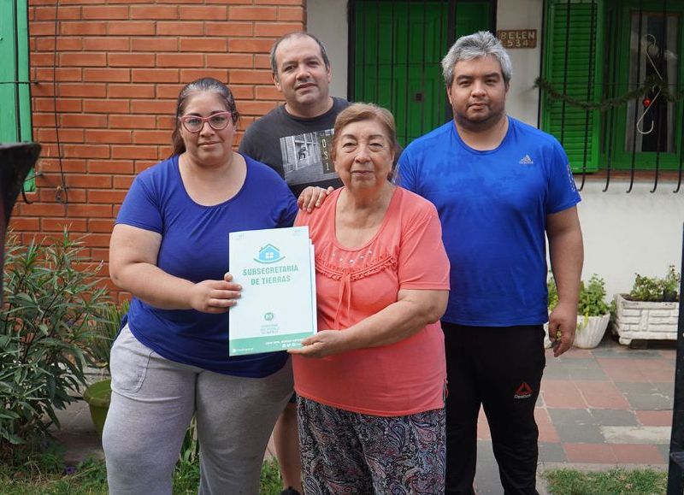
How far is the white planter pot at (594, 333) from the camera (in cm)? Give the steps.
Endpoints: (574, 346), (610, 314)
True size ~ 37.2 cm
Size in the image = sqrt((610 - 574)**2 + (346 - 314)**2) = 48 px
Focal length ~ 800 px
Depth = focal length * true size / size in the image = 800 * 37.2 / 48 = 620.0 cm
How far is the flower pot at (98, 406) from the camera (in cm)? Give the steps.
Endpoints: (105, 378), (100, 434)
True size ~ 29.2 cm
Size in the image = sqrt((105 - 100)**2 + (434 - 378)**2) = 56 px
Depth = focal length * true size / size in the image = 800 * 29.2 / 56 = 417.1 cm
